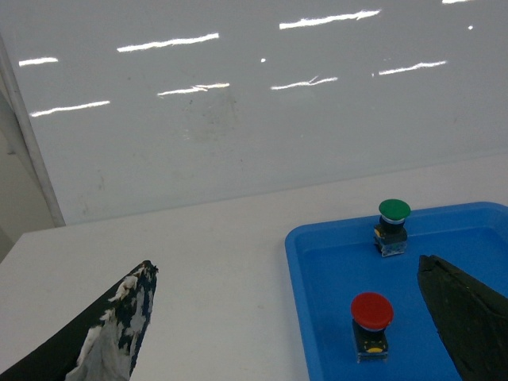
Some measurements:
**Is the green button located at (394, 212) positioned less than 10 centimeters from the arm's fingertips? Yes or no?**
No

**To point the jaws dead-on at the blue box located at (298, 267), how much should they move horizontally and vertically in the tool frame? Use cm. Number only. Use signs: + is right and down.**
[3.7, 21.0]

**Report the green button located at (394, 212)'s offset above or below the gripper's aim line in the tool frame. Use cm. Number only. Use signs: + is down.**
15.0

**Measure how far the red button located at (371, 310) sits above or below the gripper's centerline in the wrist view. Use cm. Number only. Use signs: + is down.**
16.9

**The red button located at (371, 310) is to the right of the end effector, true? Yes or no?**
Yes

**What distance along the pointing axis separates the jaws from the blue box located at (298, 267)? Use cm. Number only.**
22.5

